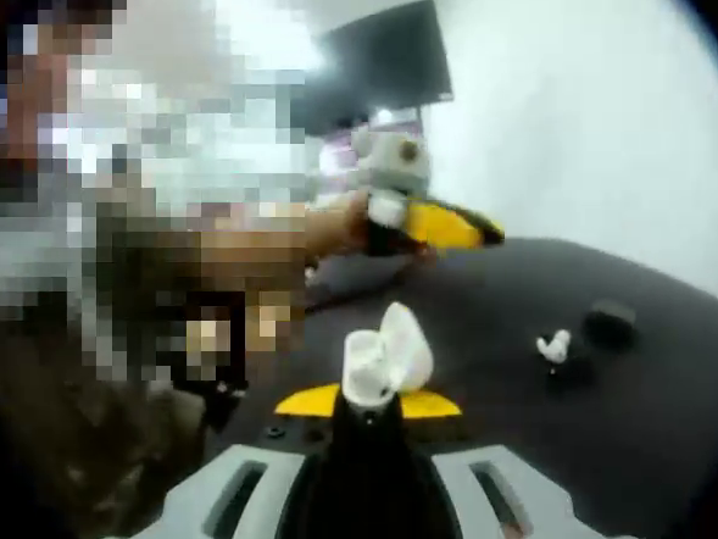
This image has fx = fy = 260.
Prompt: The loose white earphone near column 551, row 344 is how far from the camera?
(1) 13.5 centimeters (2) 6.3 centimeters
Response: (1) 13.5 centimeters

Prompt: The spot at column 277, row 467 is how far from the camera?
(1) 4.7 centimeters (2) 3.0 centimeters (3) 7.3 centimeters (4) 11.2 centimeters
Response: (1) 4.7 centimeters

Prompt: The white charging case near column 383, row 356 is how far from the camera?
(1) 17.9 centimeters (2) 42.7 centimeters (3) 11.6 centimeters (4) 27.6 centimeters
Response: (3) 11.6 centimeters

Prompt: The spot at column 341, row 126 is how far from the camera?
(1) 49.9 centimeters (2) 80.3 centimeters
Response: (2) 80.3 centimeters

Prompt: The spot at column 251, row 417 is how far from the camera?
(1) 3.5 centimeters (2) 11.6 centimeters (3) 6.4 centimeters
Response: (2) 11.6 centimeters

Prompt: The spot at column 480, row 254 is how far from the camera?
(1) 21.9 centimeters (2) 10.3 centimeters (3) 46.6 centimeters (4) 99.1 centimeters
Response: (3) 46.6 centimeters

